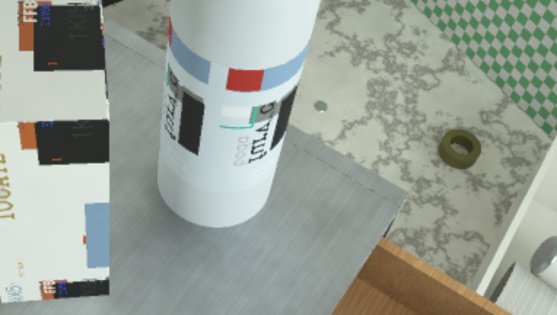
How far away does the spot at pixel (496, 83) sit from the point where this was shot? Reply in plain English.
About 1.264 metres.

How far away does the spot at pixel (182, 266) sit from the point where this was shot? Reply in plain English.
About 0.528 metres.

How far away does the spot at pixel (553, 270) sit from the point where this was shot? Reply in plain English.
About 0.951 metres.

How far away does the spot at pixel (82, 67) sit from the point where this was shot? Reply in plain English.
About 0.392 metres.

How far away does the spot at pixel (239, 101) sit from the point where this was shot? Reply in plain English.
About 0.449 metres.

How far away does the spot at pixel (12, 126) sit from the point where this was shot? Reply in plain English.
About 0.369 metres.

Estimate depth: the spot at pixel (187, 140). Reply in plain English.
Around 0.487 metres.

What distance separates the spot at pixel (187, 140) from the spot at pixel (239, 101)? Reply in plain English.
Somewhere around 0.053 metres.

